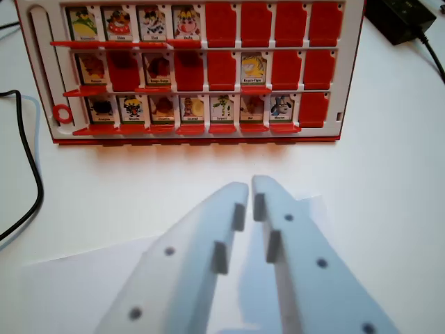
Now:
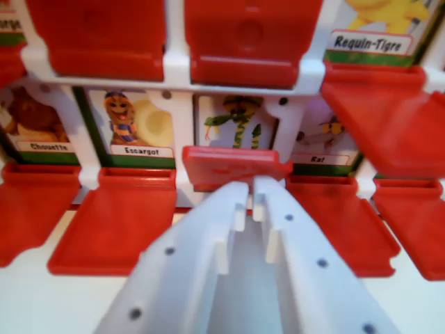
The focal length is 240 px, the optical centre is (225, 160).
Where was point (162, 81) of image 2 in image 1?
[202, 90]
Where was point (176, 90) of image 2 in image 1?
[205, 94]
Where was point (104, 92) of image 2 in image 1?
[184, 98]
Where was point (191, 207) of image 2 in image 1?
[209, 138]
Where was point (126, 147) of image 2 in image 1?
[188, 117]
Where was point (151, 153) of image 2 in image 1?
[195, 119]
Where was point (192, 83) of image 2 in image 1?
[209, 90]
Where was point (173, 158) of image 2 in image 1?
[203, 120]
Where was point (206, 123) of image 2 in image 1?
[213, 106]
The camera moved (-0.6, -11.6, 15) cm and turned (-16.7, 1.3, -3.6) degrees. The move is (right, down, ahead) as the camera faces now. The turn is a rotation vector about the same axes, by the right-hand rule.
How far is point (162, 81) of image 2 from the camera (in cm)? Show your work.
Same point in image 1: (202, 90)
Lens distortion: small
With the camera's turn undone = (202, 90) rotated by (16.7, -1.3, 3.6) degrees = (200, 2)
Disparity in y = 2 - 81 = -79 px
Pixels from centre = 2 - 160 = -158 px
Depth = (focal length * move down - pixels from centre * move ahead) / disparity = (240 * (-11.6) - (-158) * 15) / (-79) = (-2784 - (-2370)) / (-79) = -414 / (-79) = 5.2 cm
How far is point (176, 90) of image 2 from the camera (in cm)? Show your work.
Same point in image 1: (205, 94)
Lens distortion: small
With the camera's turn undone = (205, 94) rotated by (16.7, -1.3, 3.6) degrees = (204, 8)
Disparity in y = 8 - 90 = -82 px
Pixels from centre = 8 - 160 = -152 px
Depth = (focal length * move down - pixels from centre * move ahead) / disparity = (240 * (-11.6) - (-152) * 15) / (-82) = (-2784 - (-2280)) / (-82) = -504 / (-82) = 6.1 cm
